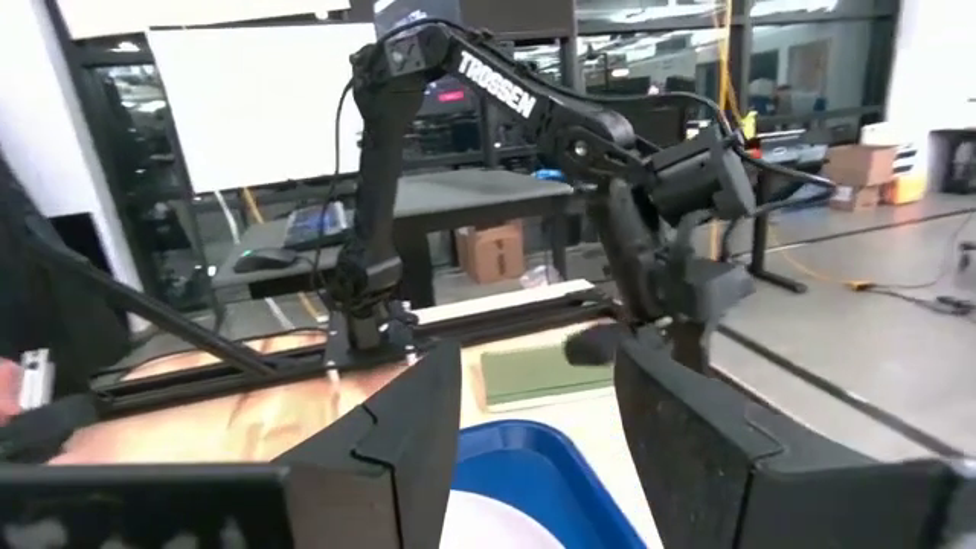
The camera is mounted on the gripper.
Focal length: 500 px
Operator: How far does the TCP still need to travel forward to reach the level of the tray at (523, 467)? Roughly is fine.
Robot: 27 cm.
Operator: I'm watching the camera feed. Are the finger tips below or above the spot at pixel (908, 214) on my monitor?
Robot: Below.
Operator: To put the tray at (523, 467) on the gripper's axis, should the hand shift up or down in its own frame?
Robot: Down.
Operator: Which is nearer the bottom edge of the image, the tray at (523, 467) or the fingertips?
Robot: The tray at (523, 467).
